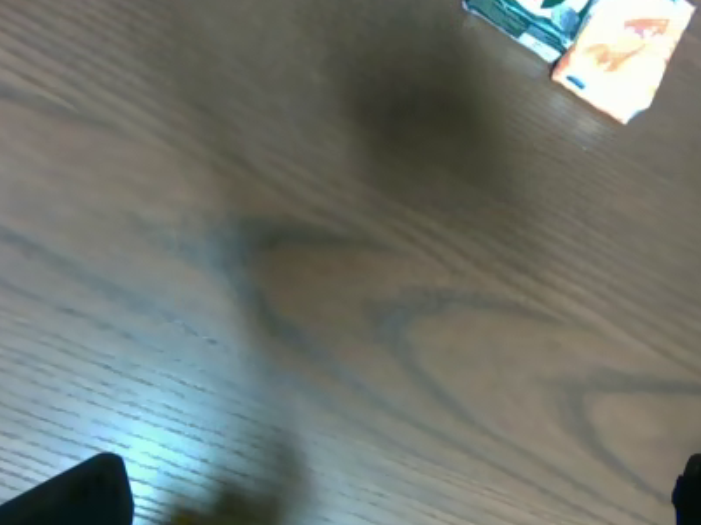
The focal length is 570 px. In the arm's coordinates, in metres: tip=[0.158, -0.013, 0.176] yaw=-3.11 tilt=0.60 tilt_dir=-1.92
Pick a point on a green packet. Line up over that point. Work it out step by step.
Green packet: pixel (536, 6)
Where the gripper would land: (300, 393)
Offset right in the picture ≈ 0.112 m
Offset up in the picture ≈ 0.199 m
Picture right, in the arm's axes = (cos(yaw), sin(yaw)) = (cos(-3.11), sin(-3.11)) = (-1.000, -0.032)
Picture up, in the arm's axes = (-sin(yaw), cos(yaw)) = (0.032, -1.000)
Move = offset right · picture right + offset up · picture up = 0.112 · (-1.000, -0.032) + 0.199 · (0.032, -1.000) = (-0.106, -0.203) m
Goal = tip + move = (0.158, -0.013) + (-0.106, -0.203) = (0.052, -0.216) m
Length of the move = √((-0.106)² + (-0.203)²) = 0.229 m
Already lined up (within 0.02 m)? 0.229 ≥ 0.02, so no
